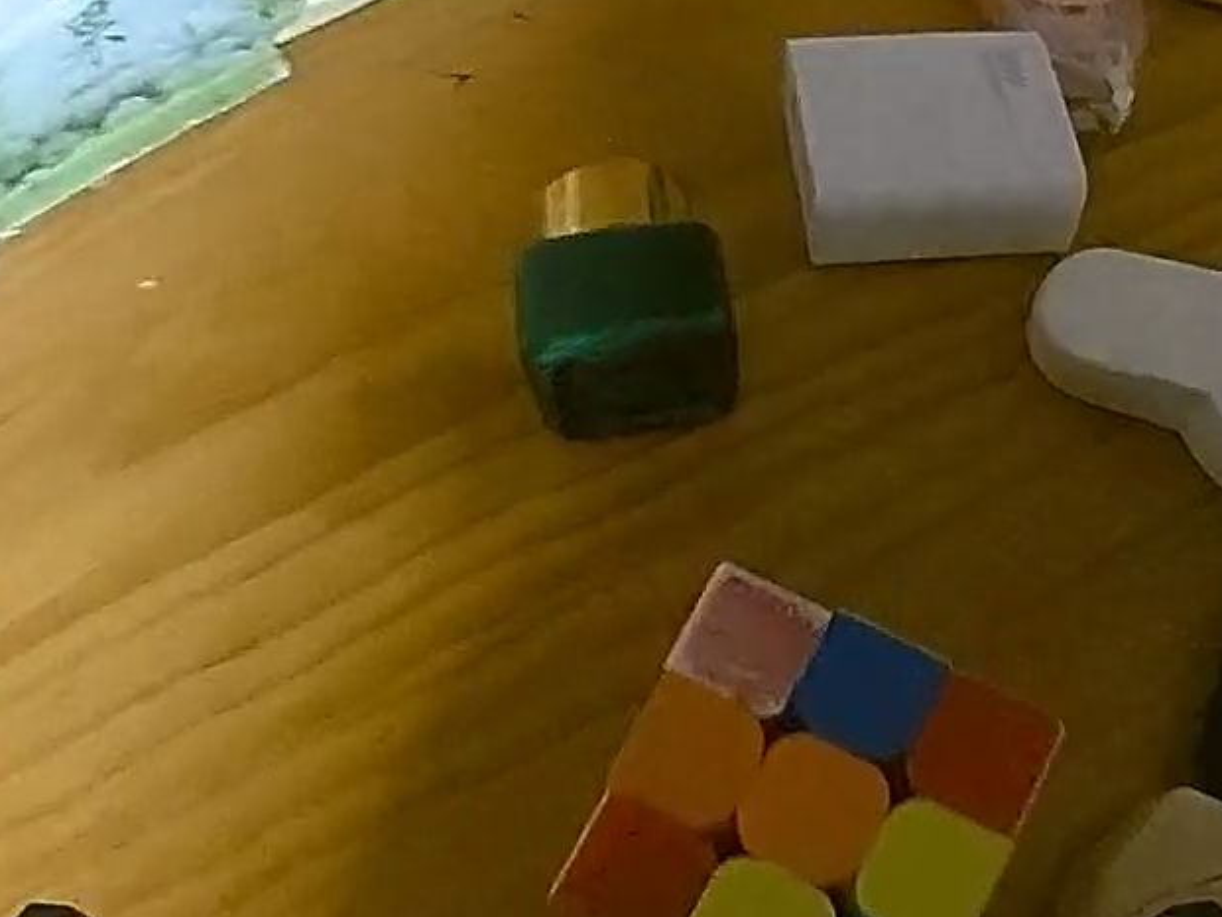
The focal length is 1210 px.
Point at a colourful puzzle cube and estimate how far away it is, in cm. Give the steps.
Position in the image: (811, 819)
Edges: (634, 730), (984, 905)
Apparent size = √((984 − 634)² + (905 − 730)²) = 391 px
Actual size ≈ 5.3 cm
Depth = focal length × actual size ÷ apparent size = 1210 × 5.3 ÷ 391 = 16.4 cm
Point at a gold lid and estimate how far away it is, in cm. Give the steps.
Position in the image: (612, 197)
Edges: (544, 204), (678, 185)
Apparent size = √((678 − 544)² + (204 − 185)²) = 135 px
Actual size ≈ 2.5 cm
Depth = focal length × actual size ÷ apparent size = 1210 × 2.5 ÷ 135 = 22.4 cm
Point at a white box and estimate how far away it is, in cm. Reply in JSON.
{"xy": [929, 150], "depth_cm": 21.9}
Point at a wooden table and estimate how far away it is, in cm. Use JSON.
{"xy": [256, 593], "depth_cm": 23.3}
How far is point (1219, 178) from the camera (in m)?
0.241
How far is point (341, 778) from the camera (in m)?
0.220
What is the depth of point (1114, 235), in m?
0.239
